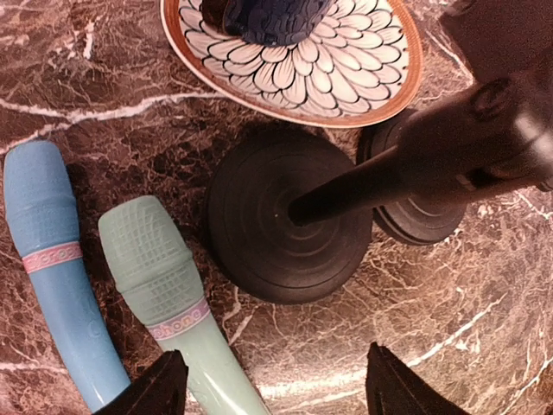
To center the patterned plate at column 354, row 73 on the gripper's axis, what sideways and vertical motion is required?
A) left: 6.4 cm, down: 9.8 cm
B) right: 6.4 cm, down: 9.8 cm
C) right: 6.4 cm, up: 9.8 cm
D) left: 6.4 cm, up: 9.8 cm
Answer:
C
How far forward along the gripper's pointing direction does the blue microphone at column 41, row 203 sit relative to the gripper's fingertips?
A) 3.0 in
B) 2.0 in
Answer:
B
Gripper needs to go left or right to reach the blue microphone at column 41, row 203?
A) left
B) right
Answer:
A
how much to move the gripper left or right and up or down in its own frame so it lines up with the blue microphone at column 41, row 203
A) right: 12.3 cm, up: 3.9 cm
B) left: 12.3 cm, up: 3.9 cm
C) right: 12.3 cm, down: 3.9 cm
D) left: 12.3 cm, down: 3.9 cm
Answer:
B
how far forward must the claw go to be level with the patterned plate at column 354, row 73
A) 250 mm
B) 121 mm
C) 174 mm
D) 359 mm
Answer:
C
